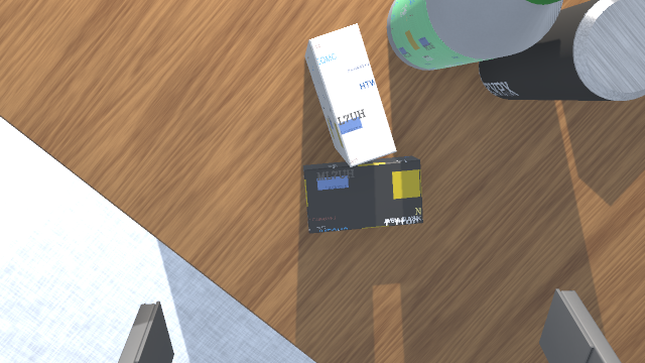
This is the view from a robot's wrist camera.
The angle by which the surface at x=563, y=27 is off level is 90 degrees.
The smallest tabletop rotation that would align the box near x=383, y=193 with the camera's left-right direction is 5 degrees.
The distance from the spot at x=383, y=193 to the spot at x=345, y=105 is 0.109 meters.
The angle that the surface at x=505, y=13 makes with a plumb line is 28 degrees.
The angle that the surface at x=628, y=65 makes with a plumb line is 90 degrees.
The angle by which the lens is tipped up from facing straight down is 10 degrees.
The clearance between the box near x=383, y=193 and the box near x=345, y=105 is 0.011 meters.
